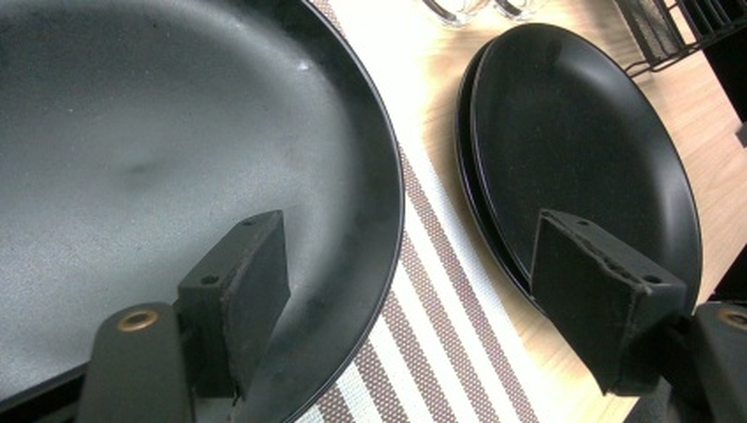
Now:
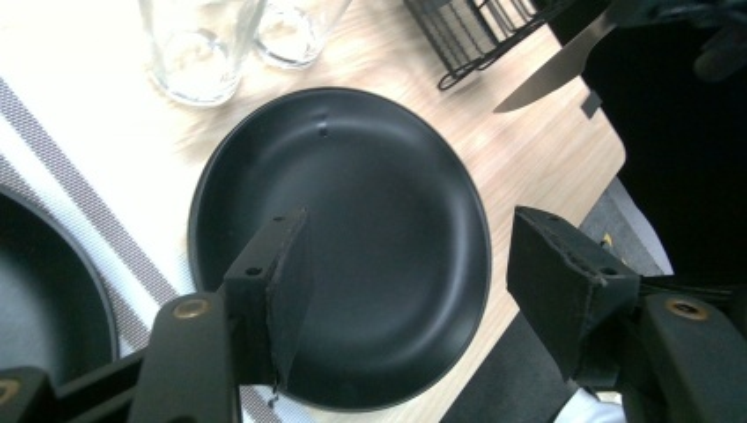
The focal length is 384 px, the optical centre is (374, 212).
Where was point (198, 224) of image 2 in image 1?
[479, 105]
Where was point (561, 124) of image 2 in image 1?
[720, 144]
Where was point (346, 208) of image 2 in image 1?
[568, 149]
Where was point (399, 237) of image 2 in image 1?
[610, 191]
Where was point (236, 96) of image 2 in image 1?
[470, 27]
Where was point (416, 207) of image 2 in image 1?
[624, 168]
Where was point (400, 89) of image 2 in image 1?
hidden
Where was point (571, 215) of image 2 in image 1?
[736, 234]
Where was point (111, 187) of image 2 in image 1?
[376, 68]
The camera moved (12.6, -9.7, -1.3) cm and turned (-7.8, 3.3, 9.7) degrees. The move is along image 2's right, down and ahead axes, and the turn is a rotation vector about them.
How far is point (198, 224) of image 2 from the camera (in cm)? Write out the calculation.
In image 1: (479, 105)
Lens distortion: small
Corrected for the turn = (479, 105) rotated by (7.8, -3.3, -9.7) degrees = (436, 33)
Parallax in x = 436 − 198 = 238 px
Pixels from centre = 436 − 374 = 62 px
Depth = (focal length × move right − pixels from centre × move ahead) / parallax = (384 × 12.6 − 62 × (-1.3)) / 238 = (4838.4 − (-80.6)) / 238 = 4919 / 238 = 20.7 cm
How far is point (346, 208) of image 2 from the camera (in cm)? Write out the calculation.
In image 1: (568, 149)
Lens distortion: small
Corrected for the turn = (568, 149) rotated by (7.8, -3.3, -9.7) degrees = (530, 66)
Parallax in x = 530 − 346 = 184 px
Pixels from centre = 530 − 374 = 156 px
Depth = (focal length × move right − pixels from centre × move ahead) / parallax = (384 × 12.6 − 156 × (-1.3)) / 184 = (4838.4 − (-202.8)) / 184 = 5041.2 / 184 = 27.4 cm
